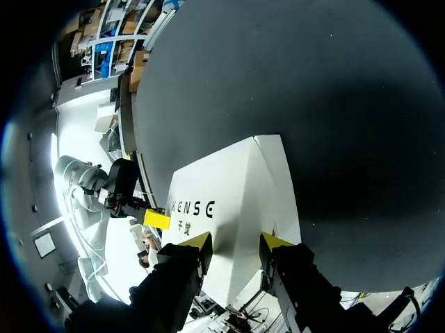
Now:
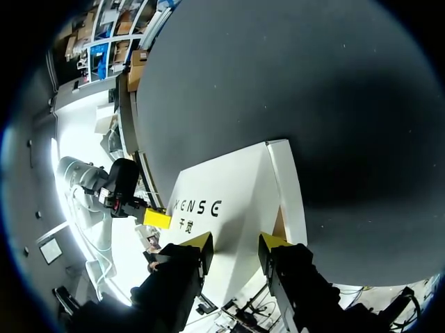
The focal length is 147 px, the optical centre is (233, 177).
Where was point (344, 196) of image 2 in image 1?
[340, 197]
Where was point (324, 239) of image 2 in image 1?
[319, 243]
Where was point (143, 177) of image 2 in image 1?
[140, 177]
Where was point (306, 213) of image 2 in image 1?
[300, 216]
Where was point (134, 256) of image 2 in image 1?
[128, 256]
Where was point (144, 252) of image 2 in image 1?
[139, 254]
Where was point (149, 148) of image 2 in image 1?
[146, 149]
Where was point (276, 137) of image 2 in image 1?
[267, 133]
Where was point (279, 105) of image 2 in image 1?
[272, 102]
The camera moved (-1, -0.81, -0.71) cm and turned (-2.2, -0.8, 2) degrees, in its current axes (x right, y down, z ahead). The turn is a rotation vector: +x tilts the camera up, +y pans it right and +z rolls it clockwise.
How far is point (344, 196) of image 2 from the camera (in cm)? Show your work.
Same point in image 1: (340, 197)
Lens distortion: too large to triangulate
Depth by eye ≈ 11.6 cm
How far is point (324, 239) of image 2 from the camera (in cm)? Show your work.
Same point in image 1: (319, 243)
Lens distortion: too large to triangulate
Depth by eye ≈ 14.4 cm
